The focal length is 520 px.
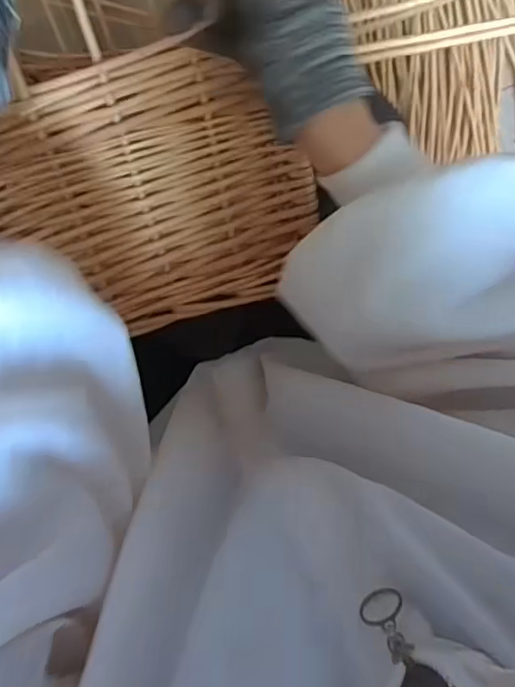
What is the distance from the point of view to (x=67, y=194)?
1.260 ft

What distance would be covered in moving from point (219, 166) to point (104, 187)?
8.5 centimetres

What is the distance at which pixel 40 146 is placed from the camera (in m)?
0.362

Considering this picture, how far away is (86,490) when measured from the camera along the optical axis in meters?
0.292

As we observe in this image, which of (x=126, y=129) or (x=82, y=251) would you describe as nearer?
(x=126, y=129)

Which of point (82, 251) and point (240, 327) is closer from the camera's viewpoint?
point (82, 251)

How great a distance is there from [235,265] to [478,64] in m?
0.660

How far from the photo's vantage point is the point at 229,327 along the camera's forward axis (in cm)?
54.6

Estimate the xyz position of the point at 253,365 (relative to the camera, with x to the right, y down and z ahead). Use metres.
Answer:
(-0.002, 0.018, 0.449)

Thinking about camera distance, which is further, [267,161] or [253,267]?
[253,267]

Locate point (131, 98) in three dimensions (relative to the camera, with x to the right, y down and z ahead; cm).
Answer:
(-8.6, -16.8, 35.5)

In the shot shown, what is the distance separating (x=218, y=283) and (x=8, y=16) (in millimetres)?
240

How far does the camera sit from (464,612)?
0.219 meters

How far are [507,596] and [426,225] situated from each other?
0.170 metres

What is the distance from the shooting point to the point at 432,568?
23.8 cm

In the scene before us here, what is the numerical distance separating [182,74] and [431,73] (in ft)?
1.988

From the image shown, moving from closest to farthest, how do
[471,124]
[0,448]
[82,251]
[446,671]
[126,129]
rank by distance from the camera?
[446,671]
[0,448]
[126,129]
[82,251]
[471,124]

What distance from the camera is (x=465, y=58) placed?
79.3 centimetres

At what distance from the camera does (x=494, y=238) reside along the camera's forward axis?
0.275 meters

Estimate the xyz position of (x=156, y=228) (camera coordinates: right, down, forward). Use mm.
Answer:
(-77, -90, 409)

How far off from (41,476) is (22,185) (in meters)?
0.208

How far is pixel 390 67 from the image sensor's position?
0.785 meters

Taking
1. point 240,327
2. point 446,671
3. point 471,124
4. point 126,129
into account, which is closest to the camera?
point 446,671
